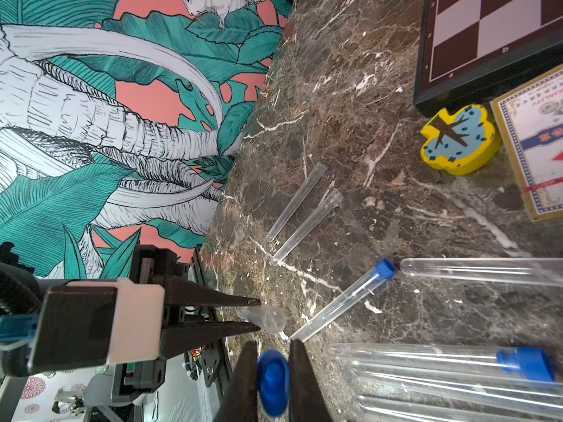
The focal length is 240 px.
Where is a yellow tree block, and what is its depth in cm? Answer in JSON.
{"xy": [461, 145], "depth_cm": 18.4}
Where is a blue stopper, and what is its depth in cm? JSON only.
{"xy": [524, 361], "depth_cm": 13.1}
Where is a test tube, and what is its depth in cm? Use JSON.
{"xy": [381, 273], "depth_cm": 21.4}
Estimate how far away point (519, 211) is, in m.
0.158
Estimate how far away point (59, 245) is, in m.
0.622
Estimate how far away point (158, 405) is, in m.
0.666
